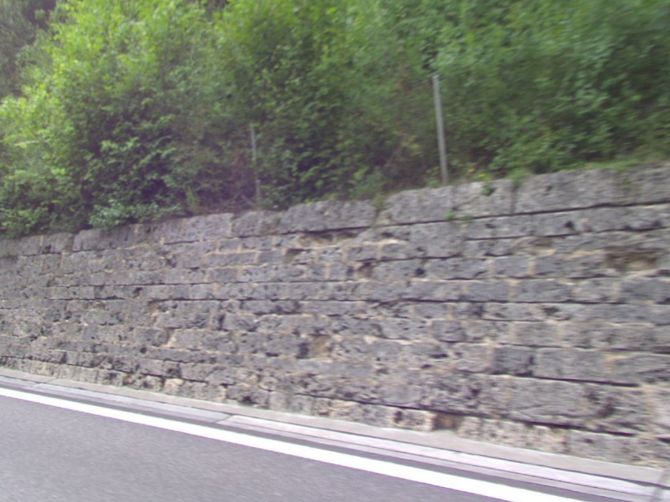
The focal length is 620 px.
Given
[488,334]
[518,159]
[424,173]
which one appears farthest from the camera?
[424,173]

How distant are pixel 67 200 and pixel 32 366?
9.19ft

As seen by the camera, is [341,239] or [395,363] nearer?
[395,363]

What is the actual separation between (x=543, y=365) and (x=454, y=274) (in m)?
1.14

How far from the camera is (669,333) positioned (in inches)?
202

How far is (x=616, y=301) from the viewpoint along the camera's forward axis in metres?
5.41

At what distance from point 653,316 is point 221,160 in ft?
19.1

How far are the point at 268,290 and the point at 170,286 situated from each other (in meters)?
1.68

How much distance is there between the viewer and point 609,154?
6.37 m

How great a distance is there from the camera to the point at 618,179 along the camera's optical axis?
564 cm

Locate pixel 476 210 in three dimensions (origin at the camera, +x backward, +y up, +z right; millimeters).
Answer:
(-6252, 370, 1330)

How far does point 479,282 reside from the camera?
6.02 m

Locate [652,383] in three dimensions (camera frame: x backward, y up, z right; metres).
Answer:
(-5.08, -0.98, 2.37)

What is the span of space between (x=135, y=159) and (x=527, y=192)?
592 centimetres

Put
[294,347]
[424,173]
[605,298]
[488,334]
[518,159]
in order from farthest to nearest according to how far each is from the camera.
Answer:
1. [424,173]
2. [294,347]
3. [518,159]
4. [488,334]
5. [605,298]

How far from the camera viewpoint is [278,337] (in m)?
6.98

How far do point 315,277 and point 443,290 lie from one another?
1.52 meters

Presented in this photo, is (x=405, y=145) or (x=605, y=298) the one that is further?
(x=405, y=145)

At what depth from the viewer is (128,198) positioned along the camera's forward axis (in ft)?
30.8

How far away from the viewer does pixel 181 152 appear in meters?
8.71

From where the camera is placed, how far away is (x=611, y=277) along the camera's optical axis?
17.9 feet

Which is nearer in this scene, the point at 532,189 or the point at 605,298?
the point at 605,298

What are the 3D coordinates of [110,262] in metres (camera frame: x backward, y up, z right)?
(-9.17, -0.16, -3.45)
